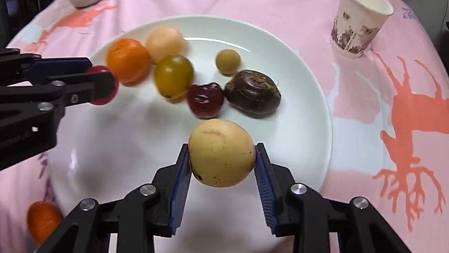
The pale yellow fruit at [221, 153] appears at a camera distance of ten centimetres.
To grasp the pale yellow fruit at [221, 153], the gripper must open about three centimetres.
